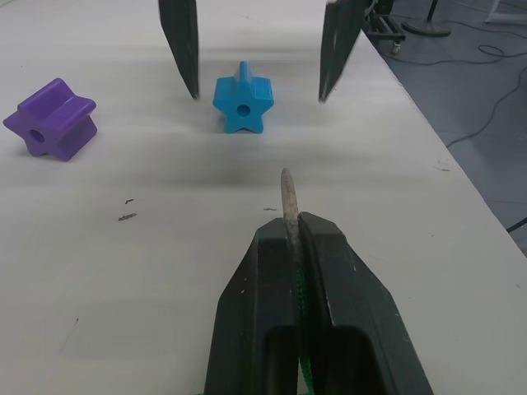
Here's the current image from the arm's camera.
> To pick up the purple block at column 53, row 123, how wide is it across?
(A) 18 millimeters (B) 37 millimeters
(B)
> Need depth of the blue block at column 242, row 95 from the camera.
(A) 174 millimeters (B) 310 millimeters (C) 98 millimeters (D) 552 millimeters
(A)
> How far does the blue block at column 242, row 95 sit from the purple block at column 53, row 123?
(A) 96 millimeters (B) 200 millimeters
(A)
